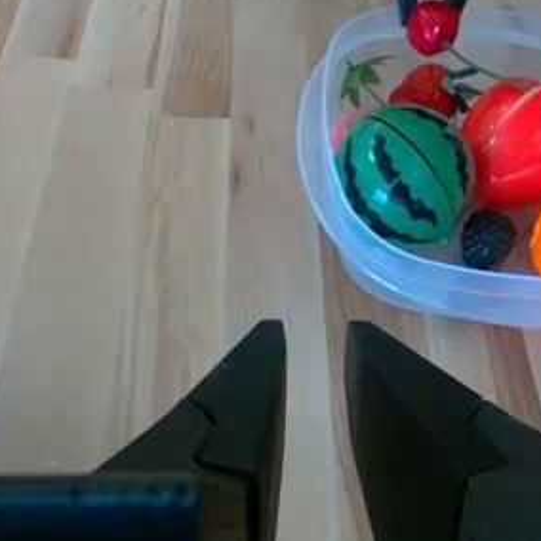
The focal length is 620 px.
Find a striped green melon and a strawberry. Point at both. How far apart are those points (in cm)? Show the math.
Striped green melon: at (402, 157), depth ≈ 23.5 cm
Strawberry: at (423, 90), depth ≈ 29.8 cm
Gap in the image plane ≈ 4.8 cm
Depth gap = 29.8 − 23.5 = 6.3 cm
Straight-line distance = √(gap in the image plane² + depth gap²) = √(4.8² + 6.3²) = 7.9 cm
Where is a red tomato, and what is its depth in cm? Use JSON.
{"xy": [524, 132], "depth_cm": 25.5}
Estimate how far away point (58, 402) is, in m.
0.242
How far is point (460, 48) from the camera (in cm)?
37.3
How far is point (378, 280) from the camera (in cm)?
26.6
